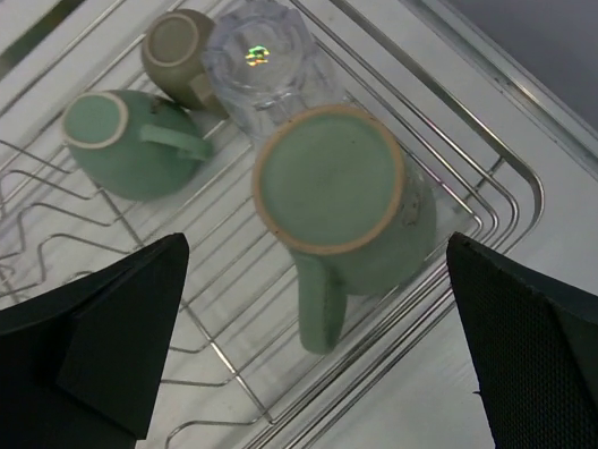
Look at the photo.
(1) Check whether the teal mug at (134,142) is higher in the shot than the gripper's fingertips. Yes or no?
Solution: Yes.
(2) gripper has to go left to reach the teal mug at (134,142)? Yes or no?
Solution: Yes
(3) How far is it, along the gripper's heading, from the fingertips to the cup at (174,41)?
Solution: 18.9 centimetres forward.
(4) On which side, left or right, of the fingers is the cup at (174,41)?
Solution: From what I can see, left.
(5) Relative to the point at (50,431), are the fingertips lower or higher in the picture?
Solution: In the picture, the fingertips appear higher than the point at (50,431).
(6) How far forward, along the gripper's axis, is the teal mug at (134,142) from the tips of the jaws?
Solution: It's 12.7 centimetres.
